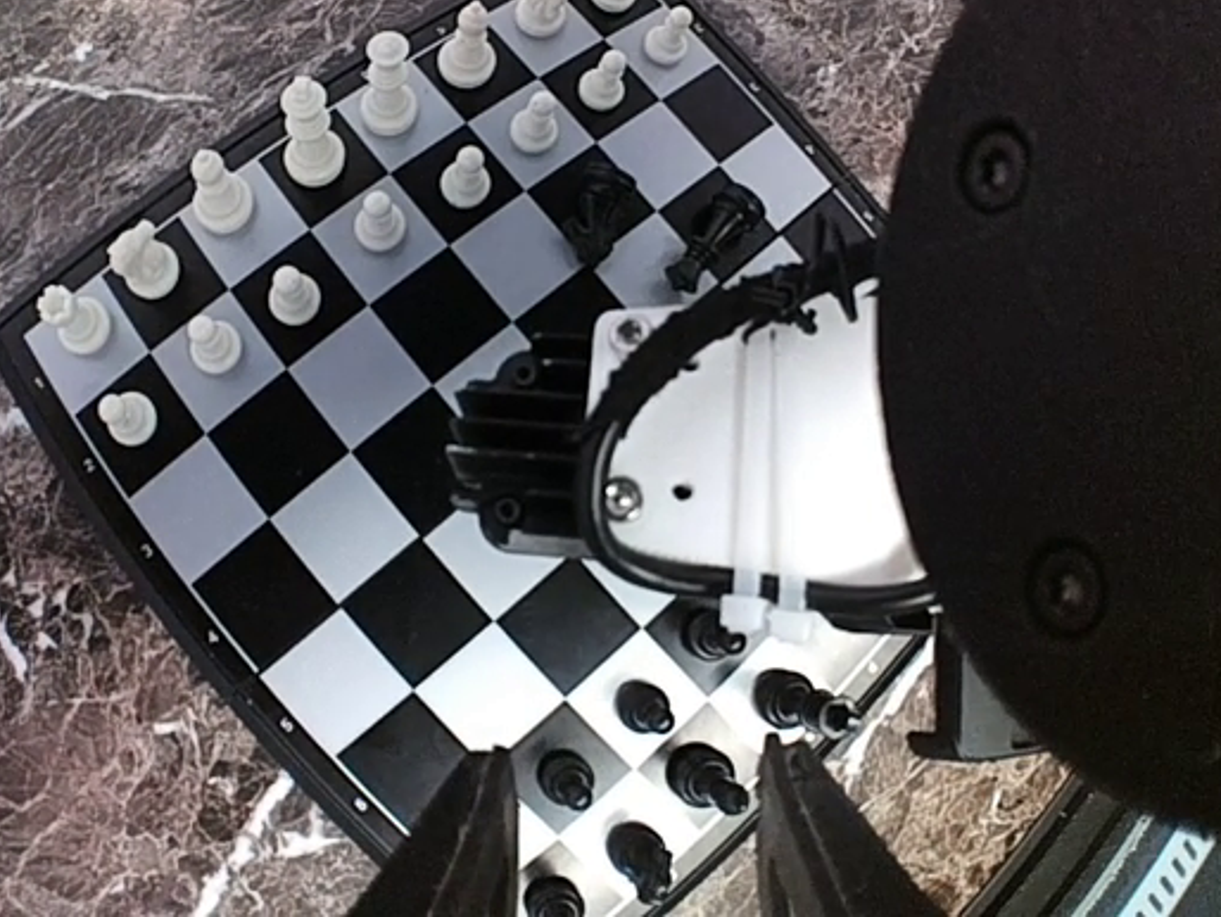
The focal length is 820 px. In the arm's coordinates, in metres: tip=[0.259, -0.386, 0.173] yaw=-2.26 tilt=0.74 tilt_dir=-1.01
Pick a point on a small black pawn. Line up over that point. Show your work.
Small black pawn: at (789, 702)
Where the gripper would land: (502, 666)
Offset right in the image ≈ 0.086 m
Offset up in the image ≈ -0.015 m
Image right, in the arm's axes = (cos(yaw), sin(yaw)) = (cos(-2.26), sin(-2.26)) = (-0.636, -0.772)
Image up, in the arm's axes = (-sin(yaw), cos(yaw)) = (0.772, -0.636)
Move = offset right * image right + offset up * image up = 0.086 * (-0.636, -0.772) + (-0.015) * (0.772, -0.636) = (-0.066, -0.057) m
New position = tip + move = (0.259, -0.386) + (-0.066, -0.057) = (0.193, -0.443) m
Distance to move = sqrt((-0.066)^2 + (-0.057)^2) = 0.087 m
Lined up already (within 0.02 m)? 0.087 >= 0.02, so no
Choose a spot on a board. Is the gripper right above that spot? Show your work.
Board: at (283, 519)
Where the gripper would land: (502, 666)
Offset right in the image ≈ -0.064 m
Offset up in the image ≈ 0.041 m
Image right, in the arm's axes = (cos(yaw), sin(yaw)) = (cos(-2.26), sin(-2.26)) = (-0.636, -0.772)
Image up, in the arm's axes = (-sin(yaw), cos(yaw)) = (0.772, -0.636)
Move = offset right * image right + offset up * image up = -0.064 * (-0.636, -0.772) + 0.041 * (0.772, -0.636) = (0.072, 0.023) m
New position = tip + move = (0.259, -0.386) + (0.072, 0.023) = (0.331, -0.363) m
Distance to move = sqrt(0.072^2 + 0.023^2) = 0.076 m
Lined up (within 0.02 m)? 0.076 >= 0.02, so no
